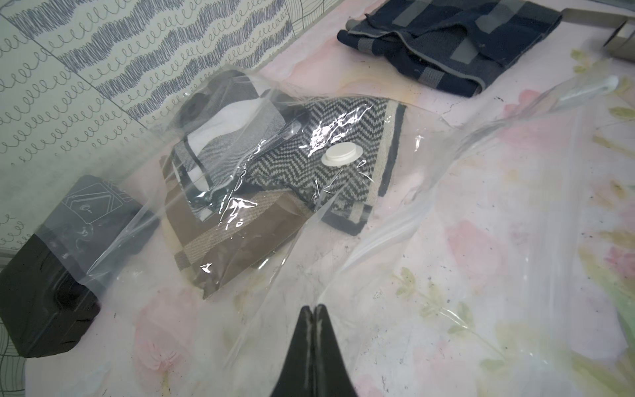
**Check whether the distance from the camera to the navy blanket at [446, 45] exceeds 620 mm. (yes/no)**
No.

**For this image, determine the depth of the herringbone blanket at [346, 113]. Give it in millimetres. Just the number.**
324

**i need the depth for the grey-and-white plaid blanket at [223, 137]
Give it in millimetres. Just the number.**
375

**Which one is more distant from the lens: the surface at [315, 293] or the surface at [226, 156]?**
surface at [226, 156]

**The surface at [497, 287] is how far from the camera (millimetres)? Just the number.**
256

